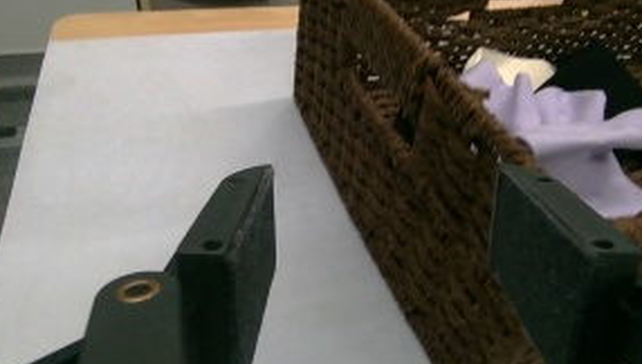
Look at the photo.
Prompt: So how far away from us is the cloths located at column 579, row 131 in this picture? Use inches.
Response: About 11.2 inches.

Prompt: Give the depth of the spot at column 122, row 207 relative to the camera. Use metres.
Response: The spot at column 122, row 207 sits about 0.280 metres away.

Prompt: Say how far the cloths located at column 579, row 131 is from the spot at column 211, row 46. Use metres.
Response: It's about 0.300 metres.

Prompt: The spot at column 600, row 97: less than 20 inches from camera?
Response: Yes.

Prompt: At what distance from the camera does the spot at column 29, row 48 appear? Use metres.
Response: 1.340 metres.

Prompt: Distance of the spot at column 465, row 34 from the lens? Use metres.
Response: 0.376 metres or so.

